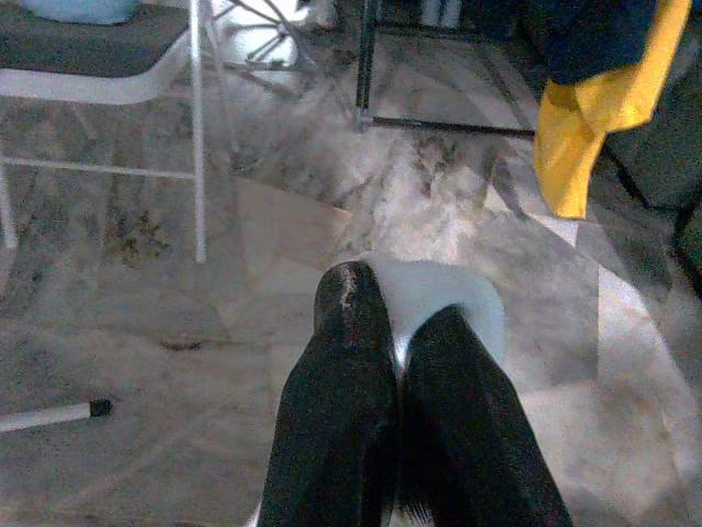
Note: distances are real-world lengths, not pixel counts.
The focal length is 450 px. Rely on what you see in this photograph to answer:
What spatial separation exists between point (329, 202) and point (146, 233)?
39.5cm

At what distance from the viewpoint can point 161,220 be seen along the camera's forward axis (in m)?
0.940

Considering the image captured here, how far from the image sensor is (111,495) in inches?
24.22

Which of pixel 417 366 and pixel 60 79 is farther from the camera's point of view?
pixel 60 79

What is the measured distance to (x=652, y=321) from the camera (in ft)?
3.026

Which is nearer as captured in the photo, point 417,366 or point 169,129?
point 417,366

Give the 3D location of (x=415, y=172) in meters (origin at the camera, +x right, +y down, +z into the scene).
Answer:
(0.148, -0.228, 1.130)

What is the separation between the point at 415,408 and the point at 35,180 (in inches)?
46.16

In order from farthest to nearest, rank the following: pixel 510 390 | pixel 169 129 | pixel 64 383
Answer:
pixel 169 129 > pixel 64 383 > pixel 510 390

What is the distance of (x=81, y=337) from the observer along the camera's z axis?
0.763m

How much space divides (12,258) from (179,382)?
434 mm

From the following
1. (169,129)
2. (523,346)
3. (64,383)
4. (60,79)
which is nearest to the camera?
(60,79)

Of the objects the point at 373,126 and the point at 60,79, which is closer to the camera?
the point at 60,79

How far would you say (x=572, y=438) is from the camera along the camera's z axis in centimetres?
74.8

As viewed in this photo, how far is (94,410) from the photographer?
0.663 m

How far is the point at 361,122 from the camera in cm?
118.8

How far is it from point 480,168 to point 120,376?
0.949 meters

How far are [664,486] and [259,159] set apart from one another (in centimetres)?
103.3

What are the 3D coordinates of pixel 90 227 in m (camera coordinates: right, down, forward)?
(-0.547, -0.072, 0.907)

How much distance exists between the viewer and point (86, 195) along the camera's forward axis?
958 mm

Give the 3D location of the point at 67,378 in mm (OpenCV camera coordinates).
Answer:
(-468, 186, 714)

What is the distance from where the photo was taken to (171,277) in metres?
0.857

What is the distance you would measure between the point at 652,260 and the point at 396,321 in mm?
1173
